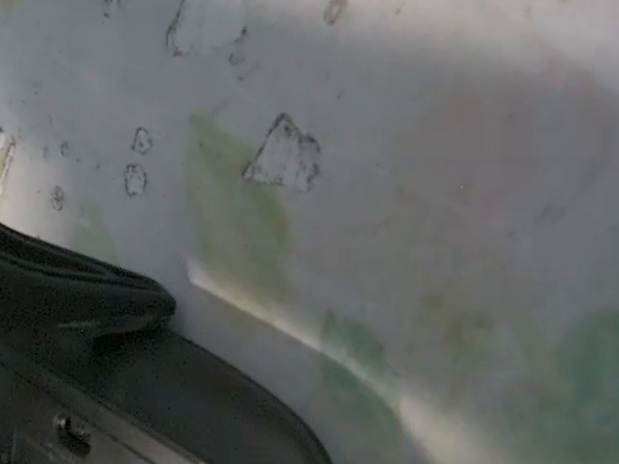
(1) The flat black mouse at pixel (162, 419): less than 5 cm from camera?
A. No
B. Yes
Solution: A. No
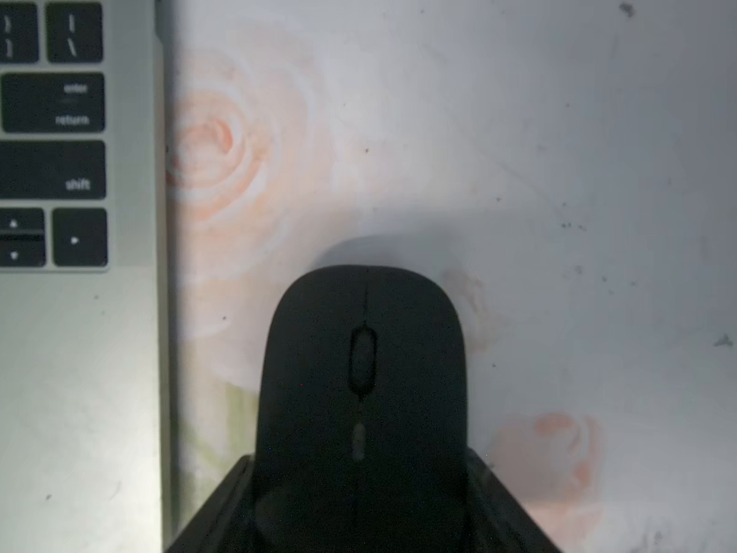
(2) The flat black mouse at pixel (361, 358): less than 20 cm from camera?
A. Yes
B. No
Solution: A. Yes
